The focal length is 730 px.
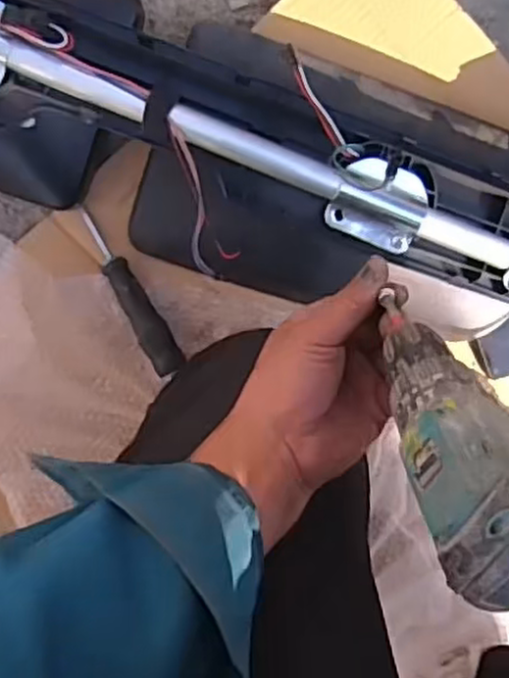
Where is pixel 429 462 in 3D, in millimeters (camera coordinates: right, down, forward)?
(74, 52, 317)

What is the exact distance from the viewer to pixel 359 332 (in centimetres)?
48.8

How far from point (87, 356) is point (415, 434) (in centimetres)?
40.2

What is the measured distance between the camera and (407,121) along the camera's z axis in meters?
0.595

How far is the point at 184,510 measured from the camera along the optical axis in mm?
403

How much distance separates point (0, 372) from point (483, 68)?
50.9 centimetres

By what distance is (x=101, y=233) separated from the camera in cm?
66.0

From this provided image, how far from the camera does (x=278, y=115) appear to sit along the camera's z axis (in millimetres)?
564

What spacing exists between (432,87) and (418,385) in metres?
0.419

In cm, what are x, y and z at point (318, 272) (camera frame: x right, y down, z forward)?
(5.3, -5.6, 60.8)

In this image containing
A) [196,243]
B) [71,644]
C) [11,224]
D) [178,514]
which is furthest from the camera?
[11,224]

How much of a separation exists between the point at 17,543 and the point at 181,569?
83 mm

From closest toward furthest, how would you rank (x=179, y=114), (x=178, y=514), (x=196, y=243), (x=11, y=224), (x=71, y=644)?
(x=71, y=644) < (x=178, y=514) < (x=179, y=114) < (x=196, y=243) < (x=11, y=224)

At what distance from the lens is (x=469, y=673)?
0.607 meters

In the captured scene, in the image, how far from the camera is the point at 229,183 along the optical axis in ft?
1.854

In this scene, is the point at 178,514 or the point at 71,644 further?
the point at 178,514

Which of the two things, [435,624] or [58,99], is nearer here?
[58,99]

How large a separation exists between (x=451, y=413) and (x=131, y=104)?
33.5 centimetres

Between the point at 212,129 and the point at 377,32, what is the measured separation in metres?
0.223

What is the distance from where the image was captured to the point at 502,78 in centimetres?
65.4

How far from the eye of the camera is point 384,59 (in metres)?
0.661

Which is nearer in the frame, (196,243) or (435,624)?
(196,243)

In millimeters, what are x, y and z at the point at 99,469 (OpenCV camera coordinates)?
(-83, 69, 417)
